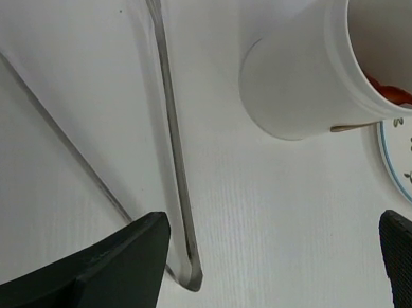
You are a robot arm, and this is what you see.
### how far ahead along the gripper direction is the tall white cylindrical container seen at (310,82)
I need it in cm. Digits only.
15.3

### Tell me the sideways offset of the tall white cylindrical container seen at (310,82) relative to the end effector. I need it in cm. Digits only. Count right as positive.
2.8

